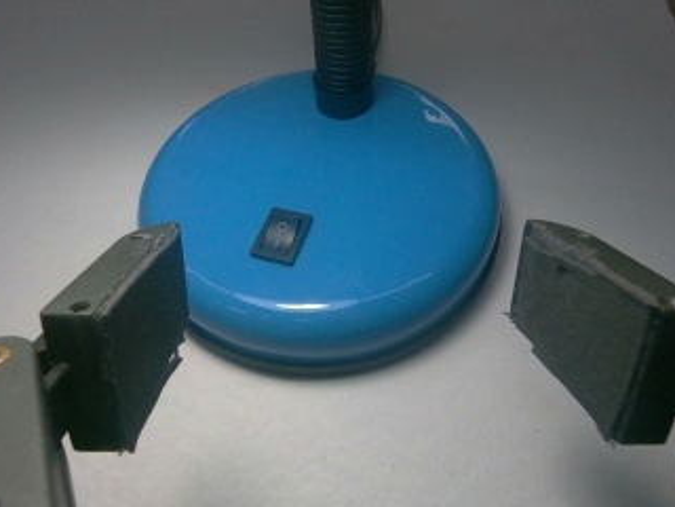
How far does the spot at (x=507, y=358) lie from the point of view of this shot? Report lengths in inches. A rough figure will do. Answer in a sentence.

I'd estimate 6 inches.

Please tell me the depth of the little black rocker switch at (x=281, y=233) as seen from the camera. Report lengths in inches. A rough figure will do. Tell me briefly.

Around 6 inches.

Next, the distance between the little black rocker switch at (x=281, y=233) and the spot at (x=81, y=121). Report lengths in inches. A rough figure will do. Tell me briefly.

Around 6 inches, point to point.

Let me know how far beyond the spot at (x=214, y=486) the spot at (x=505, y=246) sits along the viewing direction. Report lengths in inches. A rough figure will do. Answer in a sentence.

That's about 2 inches.

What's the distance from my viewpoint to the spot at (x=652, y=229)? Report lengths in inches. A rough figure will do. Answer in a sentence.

The camera is 7 inches from the spot at (x=652, y=229).

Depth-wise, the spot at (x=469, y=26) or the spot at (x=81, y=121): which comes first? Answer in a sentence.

It's the spot at (x=81, y=121).

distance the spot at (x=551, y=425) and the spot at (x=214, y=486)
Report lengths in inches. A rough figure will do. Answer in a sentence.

My estimate is 4 inches.

